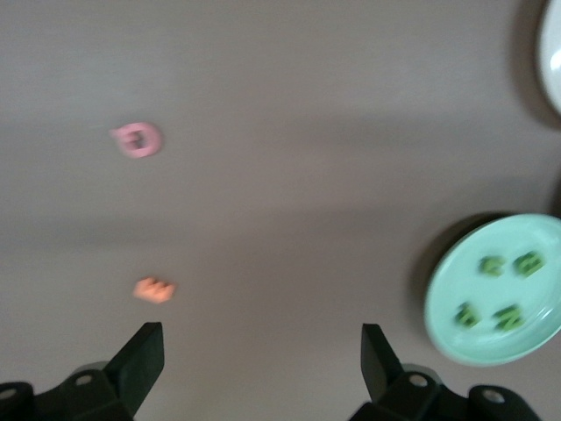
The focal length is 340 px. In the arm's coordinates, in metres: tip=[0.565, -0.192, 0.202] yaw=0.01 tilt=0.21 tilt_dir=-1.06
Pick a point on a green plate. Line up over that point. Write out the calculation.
Green plate: at (493, 302)
Spot straight below the gripper: (253, 220)
Gap right in the image ≈ 0.300 m
Gap up in the image ≈ -0.126 m
Image right, in the arm's axes = (cos(yaw), sin(yaw)) = (cos(0.01), sin(0.01)) = (1.000, 0.010)
Image up, in the arm's axes = (-sin(yaw), cos(yaw)) = (-0.010, 1.000)
Move = gap right × image right + gap up × image up = 0.300 × (1.000, 0.010) + (-0.126) × (-0.010, 1.000) = (0.301, -0.123) m
New position = tip + move = (0.565, -0.192) + (0.301, -0.123) = (0.866, -0.315) m
Length of the move = √(0.301² + (-0.123)²) = 0.325 m
Lined up already (within 0.02 m)? 0.325 ≥ 0.02, so no
